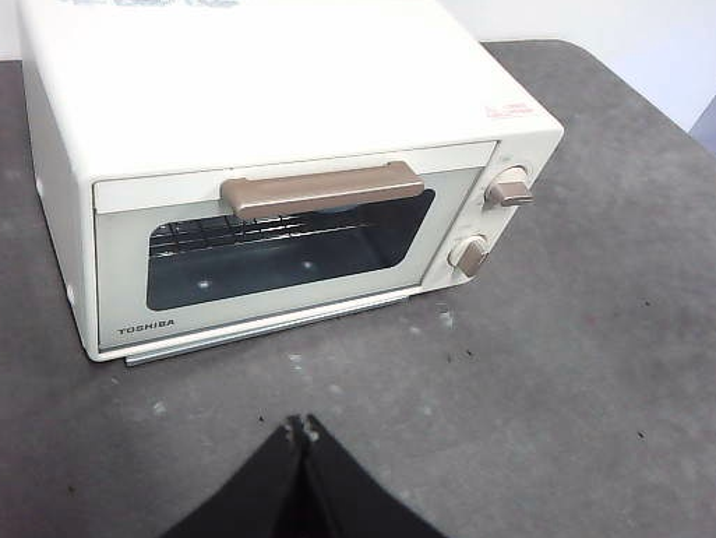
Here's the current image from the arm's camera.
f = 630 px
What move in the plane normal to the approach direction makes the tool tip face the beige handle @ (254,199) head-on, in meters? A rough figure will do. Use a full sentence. Aligning the claw with the beige handle @ (254,199) in the gripper frame takes 0.03 m to the left and 0.00 m up.
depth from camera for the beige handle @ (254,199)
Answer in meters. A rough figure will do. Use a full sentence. The beige handle @ (254,199) has a depth from the camera of 0.37 m.
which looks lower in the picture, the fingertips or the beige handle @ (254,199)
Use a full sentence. The fingertips are lower in the picture.
